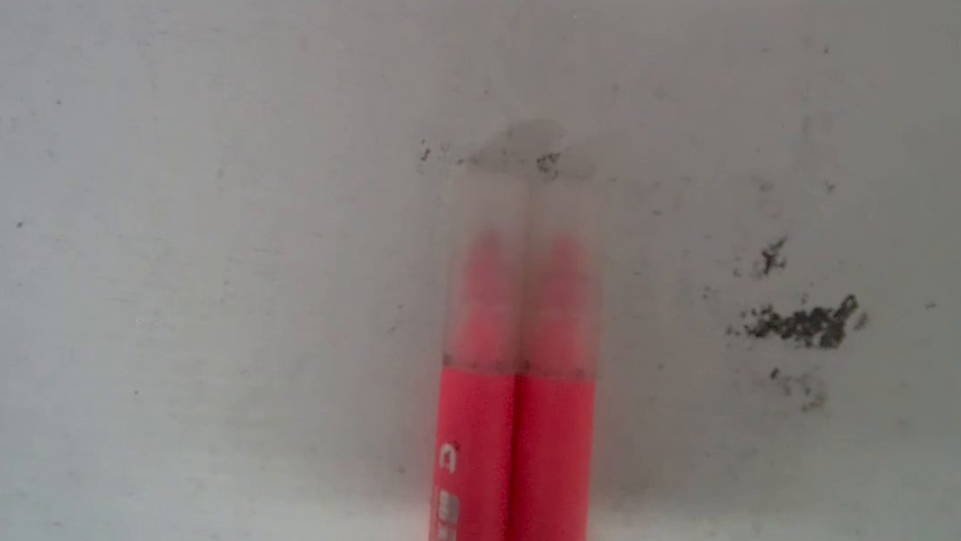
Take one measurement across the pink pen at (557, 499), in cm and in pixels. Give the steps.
True size ~ 1.5 cm
Opposite edges: (510, 496), (587, 501)
Size in pixels = sqrt((587 - 510)**2 + (501 - 496)**2) = 77 px
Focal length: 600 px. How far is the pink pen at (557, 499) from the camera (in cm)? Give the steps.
Depth = focal length * true size / size in pixels = 600 * 1.5 / 77 = 11.7 cm
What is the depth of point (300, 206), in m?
0.125
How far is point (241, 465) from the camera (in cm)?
12.3
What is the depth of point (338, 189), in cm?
12.5
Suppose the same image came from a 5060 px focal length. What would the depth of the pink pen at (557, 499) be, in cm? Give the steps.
Depth = focal length * true size / size in pixels = 5060 * 1.5 / 77 = 98.6 cm
